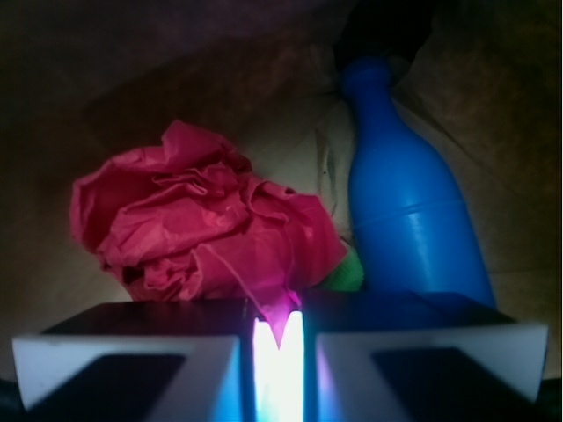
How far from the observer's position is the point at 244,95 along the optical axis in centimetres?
10.3

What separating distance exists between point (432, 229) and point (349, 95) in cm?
5.4

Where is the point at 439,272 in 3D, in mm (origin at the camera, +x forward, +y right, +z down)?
(73, 44, 15)

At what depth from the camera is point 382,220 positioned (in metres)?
0.081

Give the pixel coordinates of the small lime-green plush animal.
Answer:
(345, 274)

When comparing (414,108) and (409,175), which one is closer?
(409,175)

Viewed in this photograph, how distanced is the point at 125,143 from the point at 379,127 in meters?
0.079

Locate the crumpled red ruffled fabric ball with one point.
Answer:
(202,228)

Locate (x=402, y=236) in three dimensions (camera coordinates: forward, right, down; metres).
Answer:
(0.077, 0.036, 0.006)

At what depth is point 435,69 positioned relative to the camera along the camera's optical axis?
3.58 inches

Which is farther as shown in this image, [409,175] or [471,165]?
[471,165]

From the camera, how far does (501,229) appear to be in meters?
0.102

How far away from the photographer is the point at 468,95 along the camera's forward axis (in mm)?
93

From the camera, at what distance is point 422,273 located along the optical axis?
0.074 m

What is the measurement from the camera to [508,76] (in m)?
0.084

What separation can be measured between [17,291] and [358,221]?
0.369 feet

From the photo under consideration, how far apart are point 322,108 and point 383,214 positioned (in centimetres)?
5.2

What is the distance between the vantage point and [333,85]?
10.8cm
